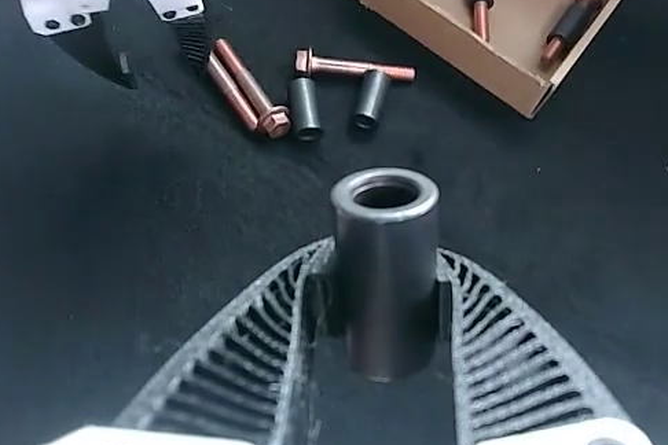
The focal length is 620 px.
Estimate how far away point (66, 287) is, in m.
0.331
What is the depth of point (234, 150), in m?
0.387
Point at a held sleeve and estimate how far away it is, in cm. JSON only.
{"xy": [384, 235], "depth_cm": 11.2}
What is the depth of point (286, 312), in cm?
11.0
